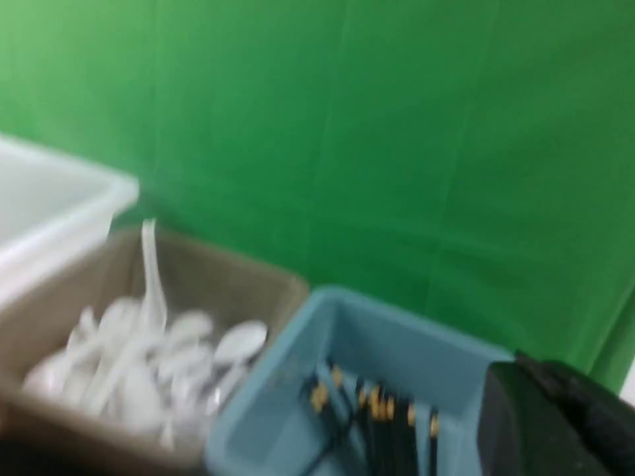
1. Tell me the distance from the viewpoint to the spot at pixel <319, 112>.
59.8 cm
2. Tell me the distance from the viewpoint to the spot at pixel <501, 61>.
52.7 cm
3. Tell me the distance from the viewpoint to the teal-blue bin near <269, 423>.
51.9 cm
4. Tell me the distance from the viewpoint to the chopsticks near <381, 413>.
59.7 cm
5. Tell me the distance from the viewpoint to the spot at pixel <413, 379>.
63.2 cm
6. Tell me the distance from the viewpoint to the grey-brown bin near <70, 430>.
43.2 cm
